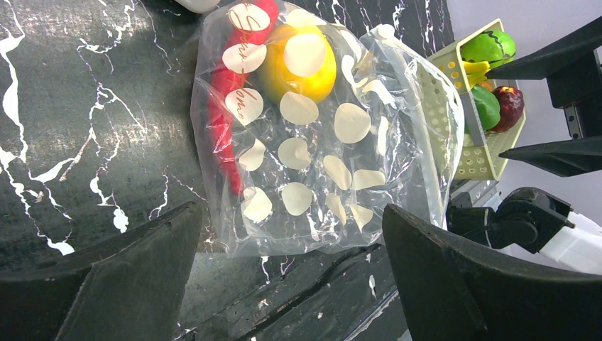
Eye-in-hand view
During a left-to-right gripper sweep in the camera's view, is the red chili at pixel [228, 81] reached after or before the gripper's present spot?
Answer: before
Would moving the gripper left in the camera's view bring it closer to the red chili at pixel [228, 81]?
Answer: yes
